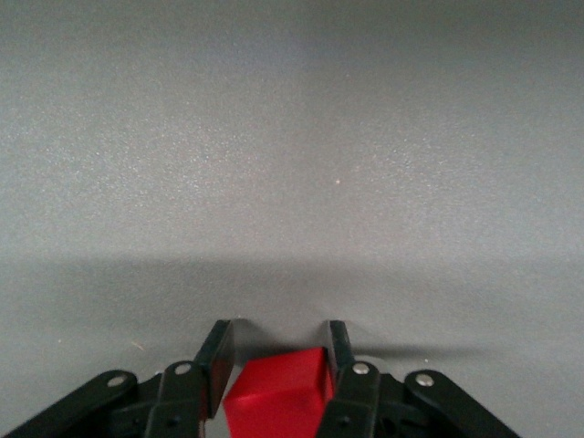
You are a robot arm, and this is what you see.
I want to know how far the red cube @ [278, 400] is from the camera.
4.8 inches.
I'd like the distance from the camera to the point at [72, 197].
6.4 inches.
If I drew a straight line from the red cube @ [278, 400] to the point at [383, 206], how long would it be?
3.5 inches.
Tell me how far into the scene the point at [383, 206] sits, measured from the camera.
6.2 inches.
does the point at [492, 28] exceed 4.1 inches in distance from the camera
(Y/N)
Y.
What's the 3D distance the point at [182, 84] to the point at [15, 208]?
3.9 inches.
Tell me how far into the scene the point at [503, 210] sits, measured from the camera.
6.1 inches.
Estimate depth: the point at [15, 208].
6.4 inches.
